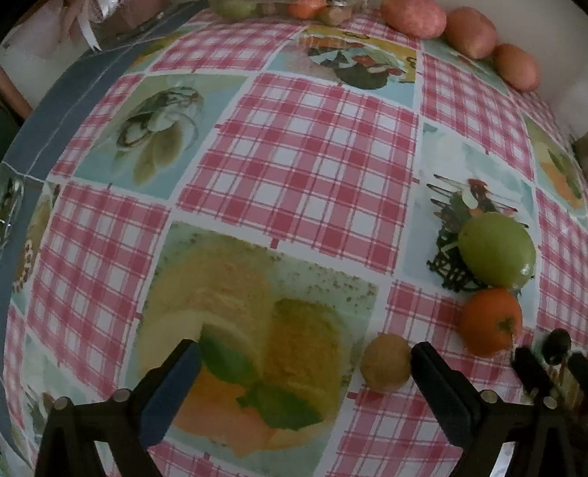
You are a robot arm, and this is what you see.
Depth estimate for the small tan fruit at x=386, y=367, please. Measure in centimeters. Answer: 8.9 centimeters
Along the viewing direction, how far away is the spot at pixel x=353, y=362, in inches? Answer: 4.2 inches
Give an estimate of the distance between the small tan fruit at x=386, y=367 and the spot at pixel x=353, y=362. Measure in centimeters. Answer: 2.1 centimeters
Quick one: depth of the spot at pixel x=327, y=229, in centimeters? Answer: 12.7 centimeters
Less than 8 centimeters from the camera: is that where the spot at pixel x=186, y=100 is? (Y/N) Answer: N
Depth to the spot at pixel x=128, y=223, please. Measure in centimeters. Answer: 12.9 centimeters
